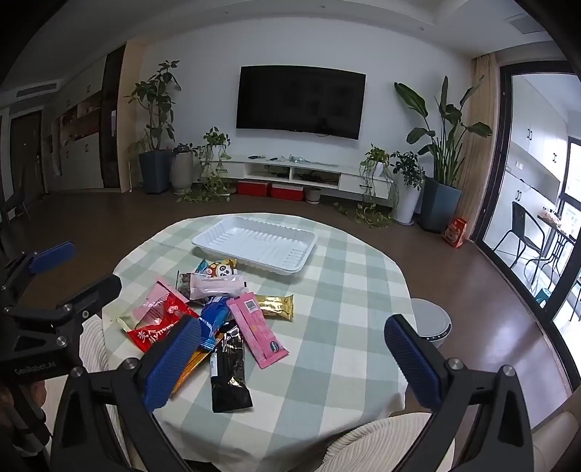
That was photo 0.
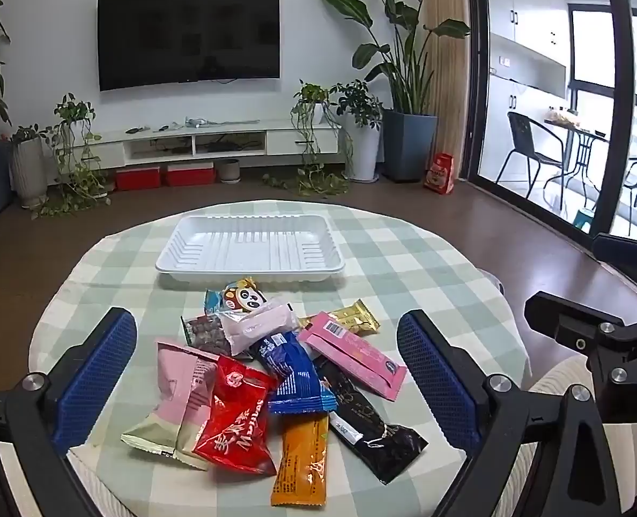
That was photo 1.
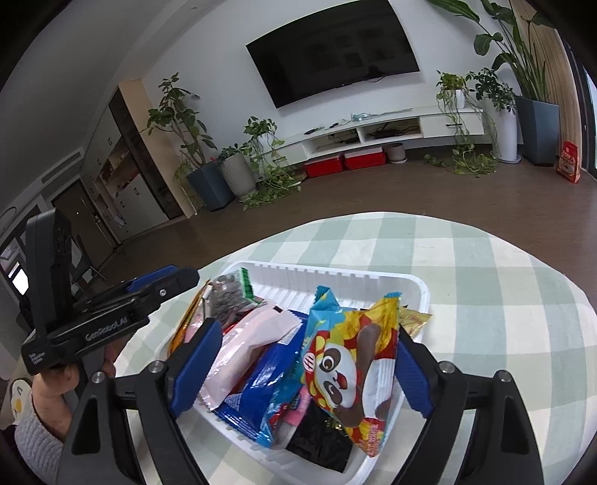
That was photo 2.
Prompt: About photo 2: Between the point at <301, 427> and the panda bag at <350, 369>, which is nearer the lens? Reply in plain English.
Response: Measured from the camera, the closer of the panda bag at <350, 369> and the point at <301, 427> is the panda bag at <350, 369>.

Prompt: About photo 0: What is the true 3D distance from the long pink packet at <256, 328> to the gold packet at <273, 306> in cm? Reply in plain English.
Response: Straight-line distance, the long pink packet at <256, 328> to the gold packet at <273, 306>: 6.2cm.

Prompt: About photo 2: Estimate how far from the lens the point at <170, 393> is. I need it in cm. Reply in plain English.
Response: The point at <170, 393> appears at a camera distance of 5.8cm.

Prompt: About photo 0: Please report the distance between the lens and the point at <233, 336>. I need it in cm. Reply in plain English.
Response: The estimated depth of the point at <233, 336> from the camera is 29.6cm.

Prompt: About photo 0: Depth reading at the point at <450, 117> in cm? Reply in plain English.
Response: The point at <450, 117> is at a depth of 162.5cm.

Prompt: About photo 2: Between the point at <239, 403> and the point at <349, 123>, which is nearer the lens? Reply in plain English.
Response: Comparing the point at <349, 123> and the point at <239, 403>, the smaller distance from the camera belongs to the point at <239, 403>.

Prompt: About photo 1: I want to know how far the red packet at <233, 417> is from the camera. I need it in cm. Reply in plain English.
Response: The distance from the camera to the red packet at <233, 417> is 24.4cm.

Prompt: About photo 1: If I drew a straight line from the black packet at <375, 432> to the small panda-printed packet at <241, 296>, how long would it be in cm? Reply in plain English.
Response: The Euclidean distance from the black packet at <375, 432> to the small panda-printed packet at <241, 296> measures 22.5cm.

